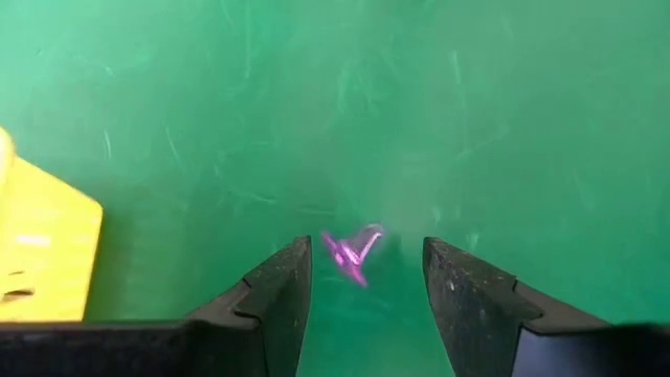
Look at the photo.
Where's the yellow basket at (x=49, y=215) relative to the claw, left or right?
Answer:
Left.
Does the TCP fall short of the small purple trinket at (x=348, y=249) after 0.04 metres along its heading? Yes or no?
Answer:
No.
